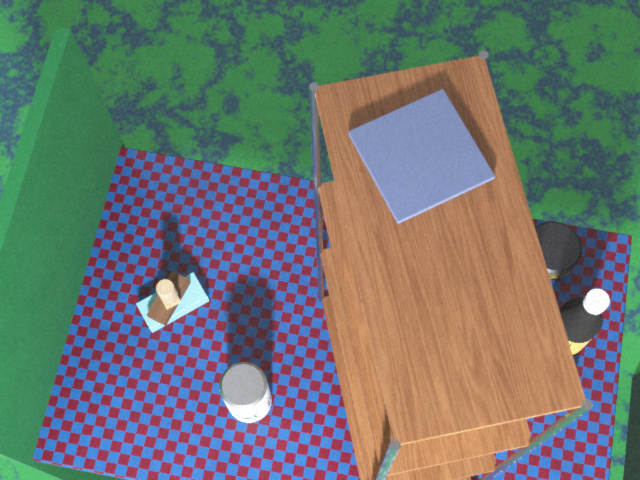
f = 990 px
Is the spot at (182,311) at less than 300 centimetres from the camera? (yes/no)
Yes
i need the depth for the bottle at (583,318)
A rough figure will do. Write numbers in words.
One hundred thirty-three centimetres
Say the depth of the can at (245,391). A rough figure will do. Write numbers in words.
One hundred thirty-seven centimetres
